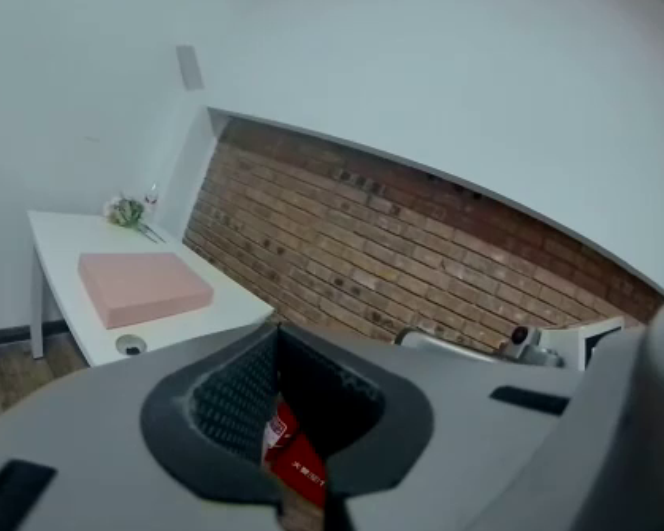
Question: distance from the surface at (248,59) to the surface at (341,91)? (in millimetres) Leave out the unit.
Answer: 518

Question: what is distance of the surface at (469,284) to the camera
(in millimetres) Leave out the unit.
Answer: 919

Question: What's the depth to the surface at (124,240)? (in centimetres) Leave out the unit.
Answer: 68

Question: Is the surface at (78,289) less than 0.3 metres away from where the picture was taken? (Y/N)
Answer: N

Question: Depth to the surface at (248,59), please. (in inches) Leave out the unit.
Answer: 31

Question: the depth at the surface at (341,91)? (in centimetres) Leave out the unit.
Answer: 75

